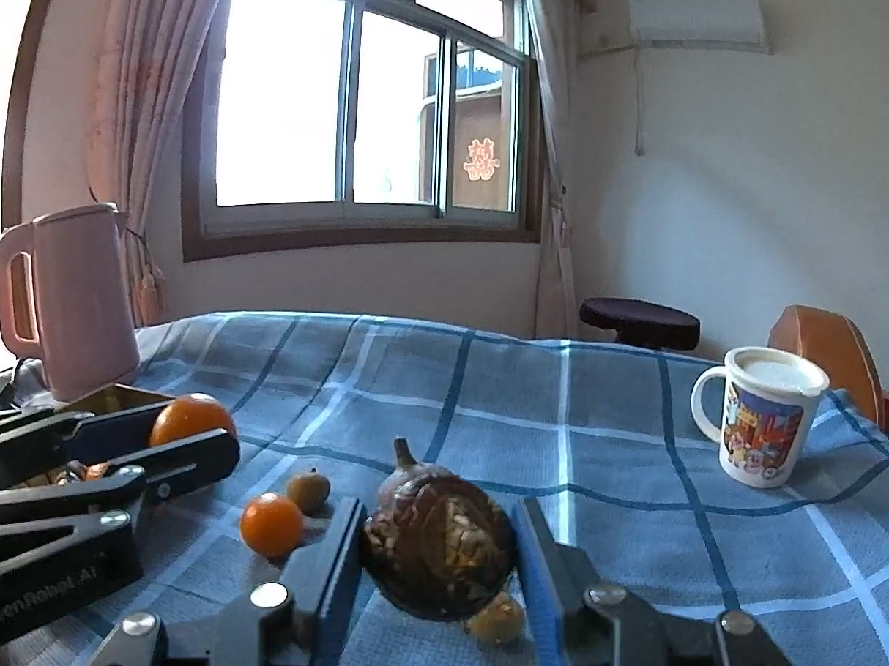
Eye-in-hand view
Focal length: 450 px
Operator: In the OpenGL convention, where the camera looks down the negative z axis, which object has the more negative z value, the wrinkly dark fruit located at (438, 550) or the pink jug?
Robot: The pink jug
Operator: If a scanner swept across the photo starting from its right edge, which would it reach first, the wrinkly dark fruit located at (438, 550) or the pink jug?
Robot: The wrinkly dark fruit
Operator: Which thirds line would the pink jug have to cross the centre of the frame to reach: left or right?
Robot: Right
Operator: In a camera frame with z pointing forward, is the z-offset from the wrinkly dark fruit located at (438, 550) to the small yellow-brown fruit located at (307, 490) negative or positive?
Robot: Positive
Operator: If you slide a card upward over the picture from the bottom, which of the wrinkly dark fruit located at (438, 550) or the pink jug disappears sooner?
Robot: The wrinkly dark fruit
